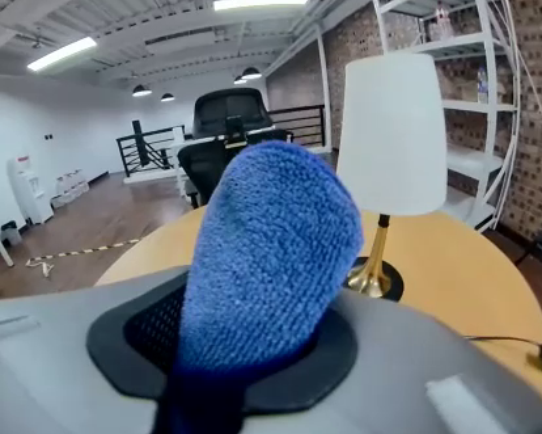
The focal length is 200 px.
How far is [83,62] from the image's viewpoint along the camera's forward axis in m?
1.966

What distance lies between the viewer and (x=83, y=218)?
2.009 meters

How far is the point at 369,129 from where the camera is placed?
20.5cm

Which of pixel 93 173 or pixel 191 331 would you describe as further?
pixel 93 173

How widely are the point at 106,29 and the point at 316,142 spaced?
14.205 feet

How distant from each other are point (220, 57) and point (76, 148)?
12.473 feet

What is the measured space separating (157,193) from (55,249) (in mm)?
1586

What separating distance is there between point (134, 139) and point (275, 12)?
361.6 centimetres

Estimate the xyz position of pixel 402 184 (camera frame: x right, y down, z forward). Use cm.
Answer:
(14.6, -2.9, 20.5)

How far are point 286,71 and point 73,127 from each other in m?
5.073

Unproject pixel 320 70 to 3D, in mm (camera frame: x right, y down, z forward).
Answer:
(1069, -2693, 3132)

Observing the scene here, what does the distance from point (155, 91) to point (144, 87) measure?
29.2 cm

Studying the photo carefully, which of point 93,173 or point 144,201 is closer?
point 144,201

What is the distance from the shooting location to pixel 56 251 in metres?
1.410

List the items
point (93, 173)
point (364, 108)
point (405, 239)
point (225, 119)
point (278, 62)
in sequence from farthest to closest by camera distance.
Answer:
1. point (278, 62)
2. point (93, 173)
3. point (225, 119)
4. point (405, 239)
5. point (364, 108)

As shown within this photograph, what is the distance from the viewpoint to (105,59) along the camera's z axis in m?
2.251

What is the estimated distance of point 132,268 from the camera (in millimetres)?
444

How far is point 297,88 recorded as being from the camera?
3991 millimetres

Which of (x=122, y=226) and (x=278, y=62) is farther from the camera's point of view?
(x=278, y=62)

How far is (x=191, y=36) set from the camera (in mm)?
2326

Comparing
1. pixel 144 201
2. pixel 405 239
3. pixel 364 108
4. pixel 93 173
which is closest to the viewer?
pixel 364 108

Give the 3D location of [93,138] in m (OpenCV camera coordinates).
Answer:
(-3.881, -1.573, 2.999)

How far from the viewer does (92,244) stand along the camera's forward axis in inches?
61.95
